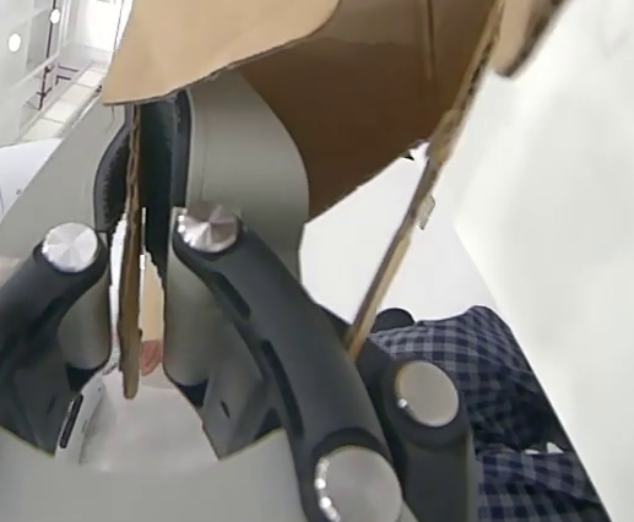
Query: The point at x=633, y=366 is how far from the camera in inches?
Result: 13.3 inches
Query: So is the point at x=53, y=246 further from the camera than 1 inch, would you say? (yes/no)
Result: yes
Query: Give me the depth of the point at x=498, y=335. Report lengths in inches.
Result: 33.0 inches
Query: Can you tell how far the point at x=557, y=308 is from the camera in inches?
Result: 15.8 inches
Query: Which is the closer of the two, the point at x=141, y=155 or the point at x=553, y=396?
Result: the point at x=141, y=155
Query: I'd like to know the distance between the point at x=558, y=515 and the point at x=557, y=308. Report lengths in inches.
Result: 17.1 inches
